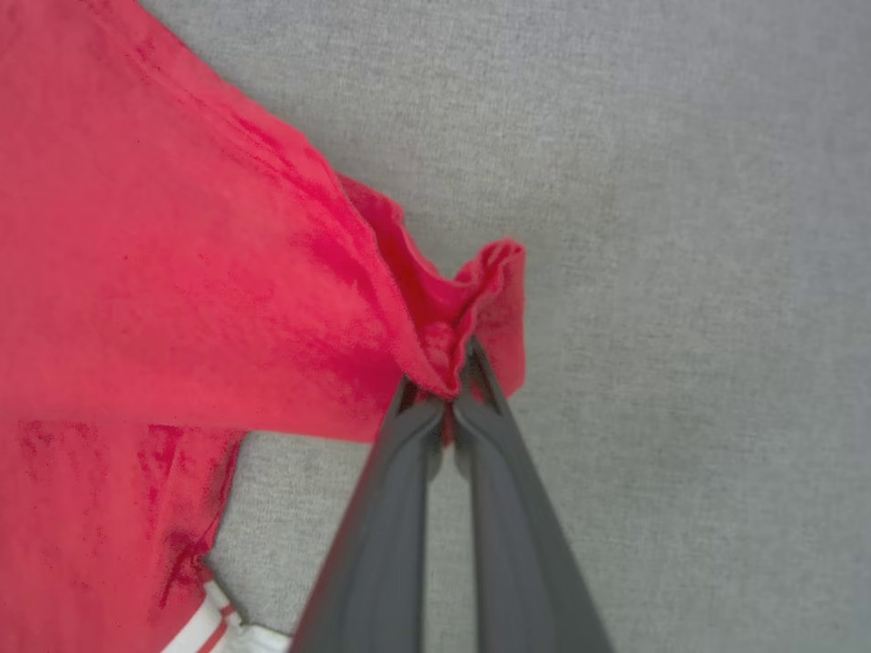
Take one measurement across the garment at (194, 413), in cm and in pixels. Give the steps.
Real span ≈ 20.8 cm
Edges: (194, 55), (194, 614)
Apparent span = 614 − 55 = 559 px
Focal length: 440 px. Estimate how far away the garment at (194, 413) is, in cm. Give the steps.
Depth = focal length × real span ÷ apparent span = 440 × 20.8 ÷ 559 = 16.4 cm
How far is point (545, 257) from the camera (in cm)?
17.1
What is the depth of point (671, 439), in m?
0.17
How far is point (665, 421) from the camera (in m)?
0.17
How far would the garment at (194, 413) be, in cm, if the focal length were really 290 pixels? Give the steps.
Depth = focal length × real span ÷ apparent span = 290 × 20.8 ÷ 559 = 10.8 cm
